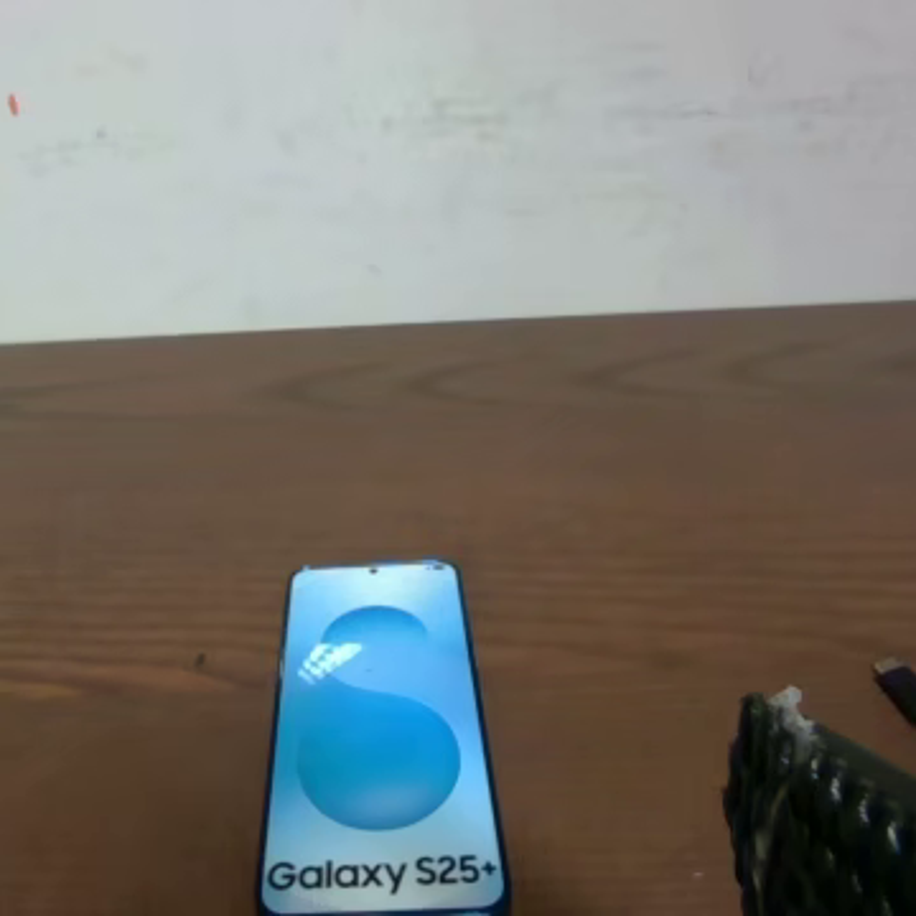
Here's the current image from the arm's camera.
How far to go forward till I'm level with the phone at (382, 838) (inches)? Number only.
4.2
What left-right shift would put the TCP in line with the phone at (382, 838) (inches)? Number only. Count right as positive.
0.5
To center the gripper's aim on the phone at (382, 838), which vertical direction in the camera picture?
down
